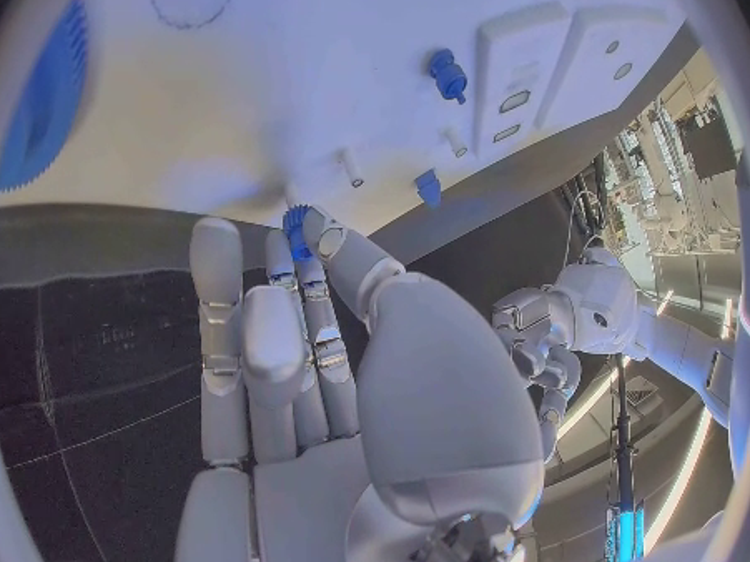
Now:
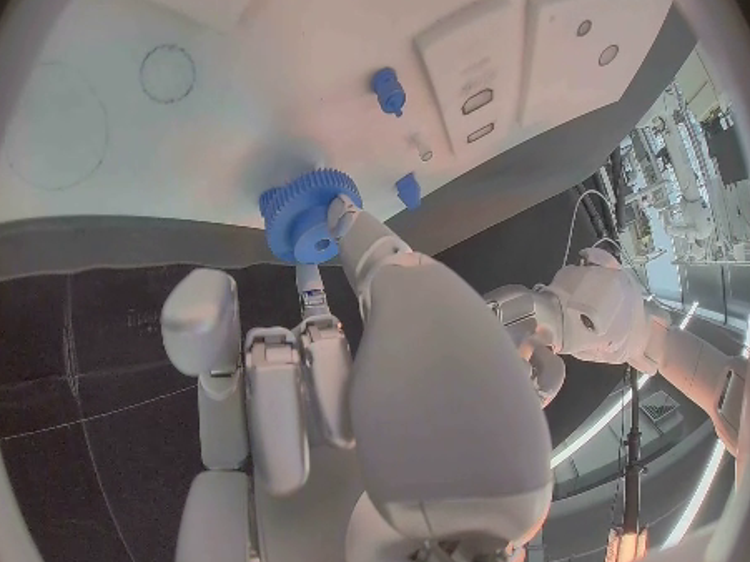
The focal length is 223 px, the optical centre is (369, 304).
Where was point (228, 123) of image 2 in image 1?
[257, 79]
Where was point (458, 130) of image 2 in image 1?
[489, 128]
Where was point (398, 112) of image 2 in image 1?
[460, 98]
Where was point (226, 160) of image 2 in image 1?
[243, 133]
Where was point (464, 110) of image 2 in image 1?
[501, 109]
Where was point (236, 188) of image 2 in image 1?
[248, 174]
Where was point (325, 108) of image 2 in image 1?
[374, 83]
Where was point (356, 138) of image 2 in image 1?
[394, 126]
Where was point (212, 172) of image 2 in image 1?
[221, 148]
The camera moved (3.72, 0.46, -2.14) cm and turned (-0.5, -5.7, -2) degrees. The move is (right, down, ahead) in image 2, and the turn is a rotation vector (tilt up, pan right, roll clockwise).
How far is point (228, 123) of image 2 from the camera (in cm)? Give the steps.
In image 1: (257, 79)
Lens distortion: too large to triangulate
Estimated depth ≈ 8.3 cm
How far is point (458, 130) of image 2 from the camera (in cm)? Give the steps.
In image 1: (489, 128)
Lens distortion: too large to triangulate
Estimated depth ≈ 14.1 cm
